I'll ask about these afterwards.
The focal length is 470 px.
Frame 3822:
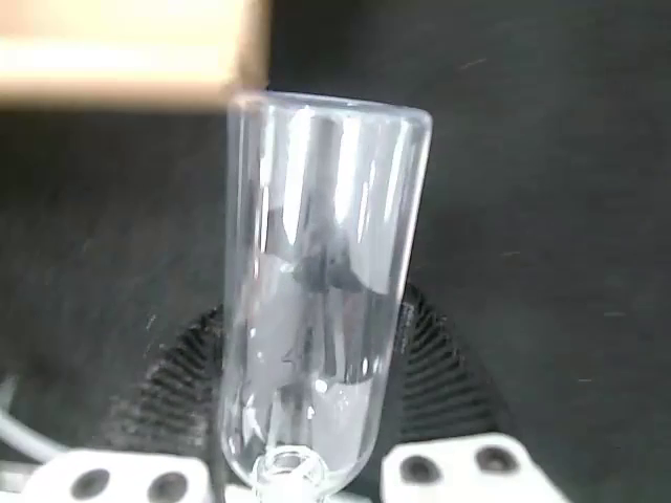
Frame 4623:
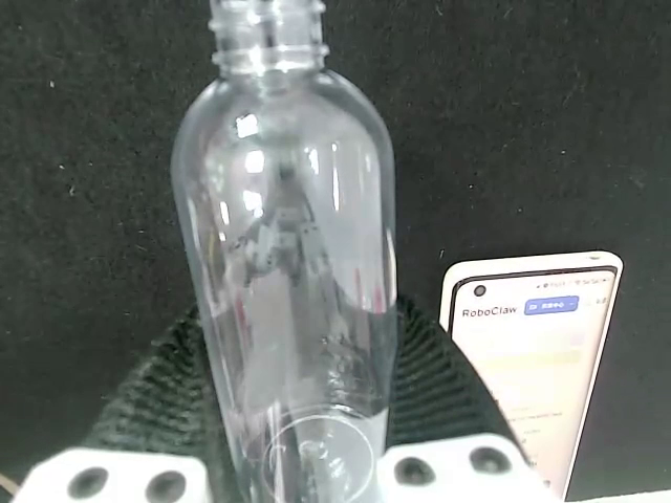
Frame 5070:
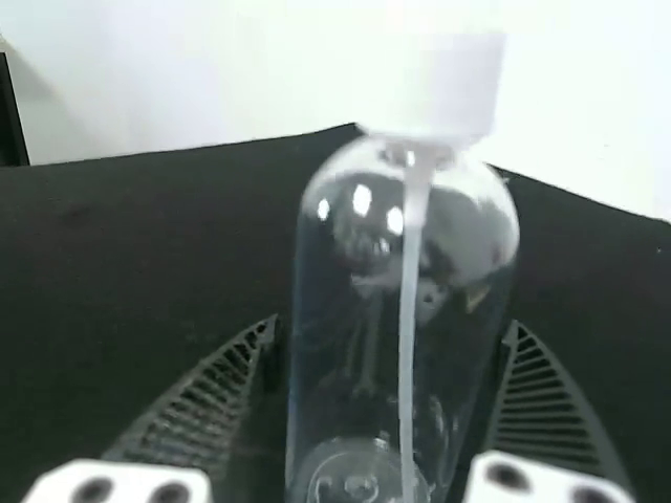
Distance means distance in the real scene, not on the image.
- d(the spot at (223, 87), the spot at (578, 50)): 20.3 inches
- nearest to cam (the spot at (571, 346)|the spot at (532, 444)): The spot at (532, 444)
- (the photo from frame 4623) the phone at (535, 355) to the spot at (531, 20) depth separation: 1.8 inches
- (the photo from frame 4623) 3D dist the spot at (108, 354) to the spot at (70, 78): 3.9 inches
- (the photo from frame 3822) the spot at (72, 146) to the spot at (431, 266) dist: 4.7 inches
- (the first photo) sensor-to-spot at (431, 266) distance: 6.2 inches
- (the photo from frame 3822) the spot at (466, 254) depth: 6.2 inches
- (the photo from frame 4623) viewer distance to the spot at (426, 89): 6.3 inches
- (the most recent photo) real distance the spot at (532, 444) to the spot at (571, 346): 5.3 inches
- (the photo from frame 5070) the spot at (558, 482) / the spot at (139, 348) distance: 5.9 inches
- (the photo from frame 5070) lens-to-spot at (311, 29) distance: 21.9 inches
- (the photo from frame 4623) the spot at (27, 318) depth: 6.8 inches
